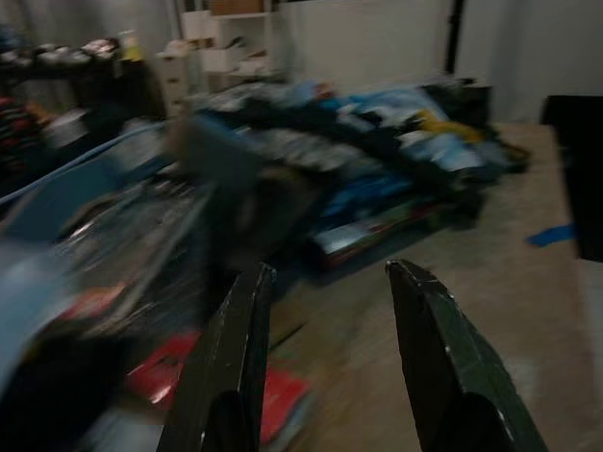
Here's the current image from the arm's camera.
Question: Give me the range from the camera to pixel (563, 414). Round it.
Answer: roughly 21 cm

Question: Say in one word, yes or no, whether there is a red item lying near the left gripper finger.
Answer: Yes

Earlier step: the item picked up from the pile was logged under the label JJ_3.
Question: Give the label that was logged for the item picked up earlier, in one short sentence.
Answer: The item was logged under the label JJ_3.

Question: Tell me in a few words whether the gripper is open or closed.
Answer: The gripper is open.

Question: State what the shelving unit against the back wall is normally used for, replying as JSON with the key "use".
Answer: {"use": "storing and holding items"}

